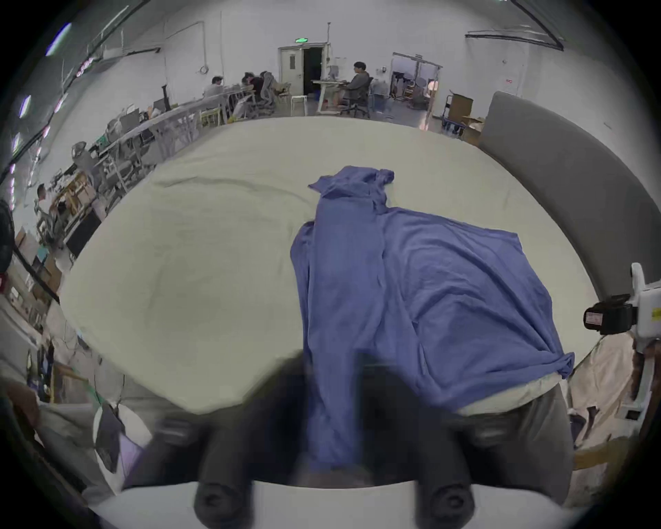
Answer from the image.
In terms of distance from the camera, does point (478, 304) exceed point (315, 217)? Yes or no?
no
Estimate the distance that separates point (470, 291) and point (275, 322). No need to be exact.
around 299 mm
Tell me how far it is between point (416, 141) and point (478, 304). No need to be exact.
around 876 mm
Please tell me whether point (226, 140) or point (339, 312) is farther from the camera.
point (226, 140)
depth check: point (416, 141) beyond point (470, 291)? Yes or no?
yes
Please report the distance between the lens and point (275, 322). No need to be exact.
around 240 mm
